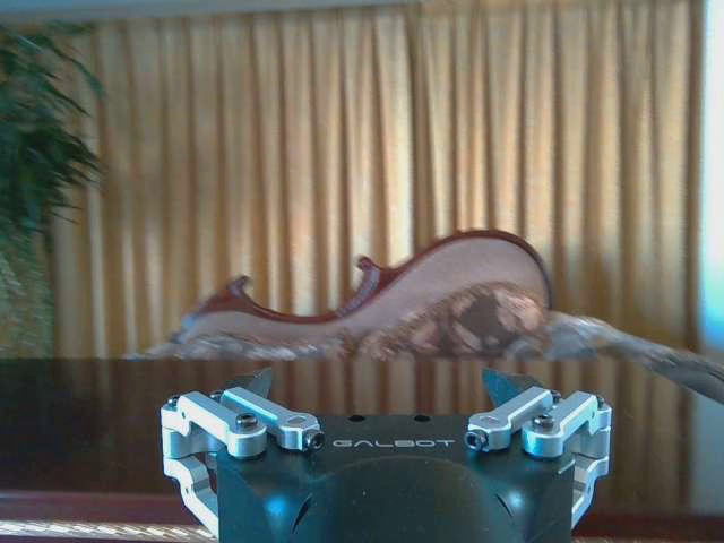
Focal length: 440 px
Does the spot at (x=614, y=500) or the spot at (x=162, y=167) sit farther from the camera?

the spot at (x=162, y=167)

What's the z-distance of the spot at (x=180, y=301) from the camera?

about 2.61 m

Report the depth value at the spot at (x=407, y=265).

about 1.97 m

